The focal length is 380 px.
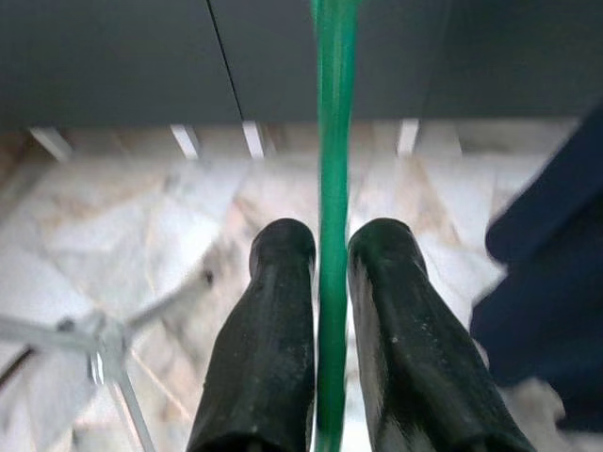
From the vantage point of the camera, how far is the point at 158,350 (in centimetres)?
79.8

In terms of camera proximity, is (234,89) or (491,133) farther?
(491,133)

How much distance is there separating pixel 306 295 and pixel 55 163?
1263 millimetres

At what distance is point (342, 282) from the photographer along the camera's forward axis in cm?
8.9

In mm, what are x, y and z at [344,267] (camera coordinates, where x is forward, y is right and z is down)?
(91, 9, 9)

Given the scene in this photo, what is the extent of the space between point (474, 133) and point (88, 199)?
103.7 centimetres

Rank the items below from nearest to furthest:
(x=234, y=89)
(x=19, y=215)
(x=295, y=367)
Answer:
1. (x=295, y=367)
2. (x=234, y=89)
3. (x=19, y=215)

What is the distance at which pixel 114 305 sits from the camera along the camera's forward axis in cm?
85.8

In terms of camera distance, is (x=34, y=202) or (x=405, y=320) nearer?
(x=405, y=320)

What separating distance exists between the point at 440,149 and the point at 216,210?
1.937 feet

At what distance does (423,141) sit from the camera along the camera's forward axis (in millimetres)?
989

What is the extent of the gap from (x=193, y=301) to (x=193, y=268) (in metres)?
0.080

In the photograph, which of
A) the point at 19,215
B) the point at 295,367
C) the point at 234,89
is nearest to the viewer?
the point at 295,367

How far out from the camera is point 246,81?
27.31 inches

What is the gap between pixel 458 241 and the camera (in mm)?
848

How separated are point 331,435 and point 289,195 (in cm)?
88.0

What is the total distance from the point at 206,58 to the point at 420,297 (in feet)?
2.241

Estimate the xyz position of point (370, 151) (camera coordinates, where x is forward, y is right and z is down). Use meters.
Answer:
(0.995, 0.171, -0.203)

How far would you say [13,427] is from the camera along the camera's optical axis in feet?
2.463

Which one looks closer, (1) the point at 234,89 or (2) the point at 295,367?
(2) the point at 295,367

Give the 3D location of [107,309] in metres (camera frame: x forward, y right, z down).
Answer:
(0.855, -0.449, 0.184)

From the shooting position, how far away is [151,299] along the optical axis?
85.6cm

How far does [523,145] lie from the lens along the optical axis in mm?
946
